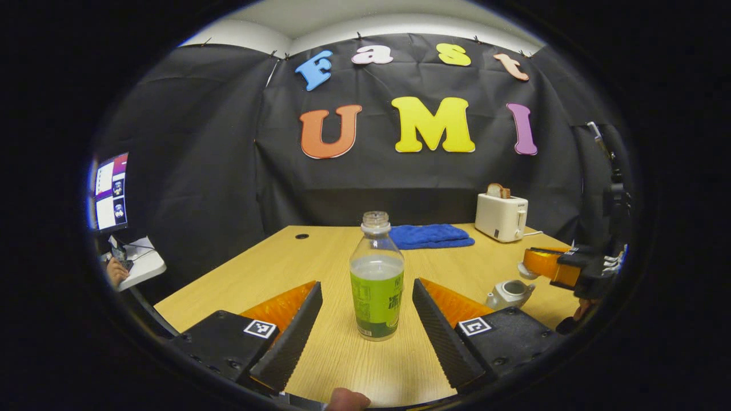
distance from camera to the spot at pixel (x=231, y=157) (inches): 24
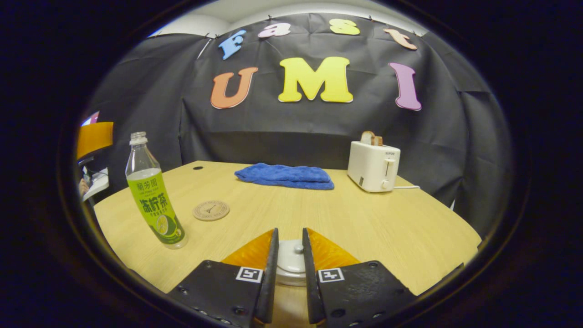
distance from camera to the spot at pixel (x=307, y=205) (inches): 14
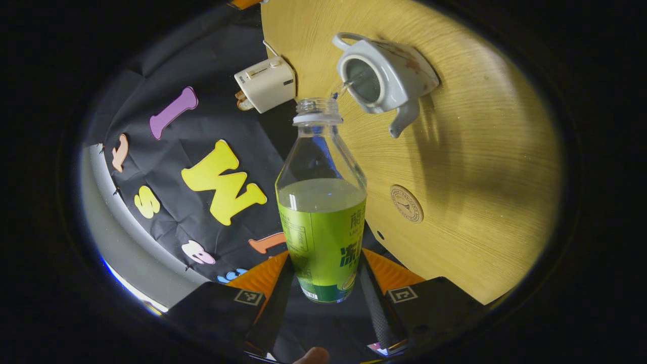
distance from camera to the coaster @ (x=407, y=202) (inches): 11
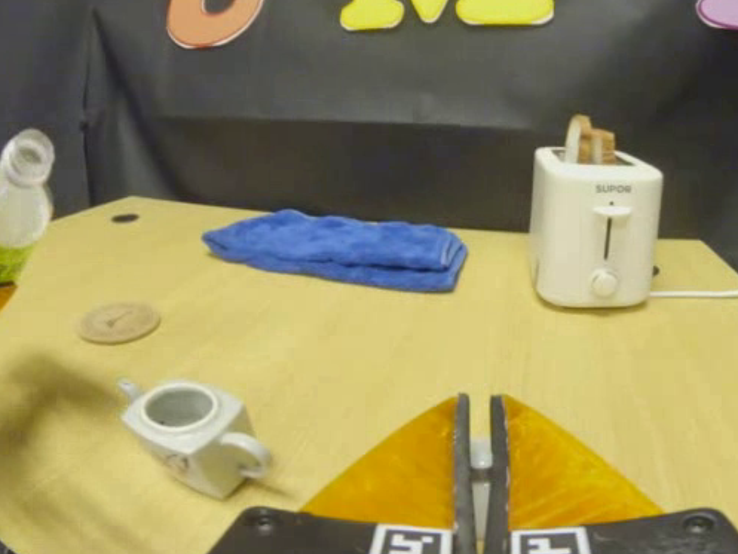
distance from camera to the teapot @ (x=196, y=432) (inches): 9
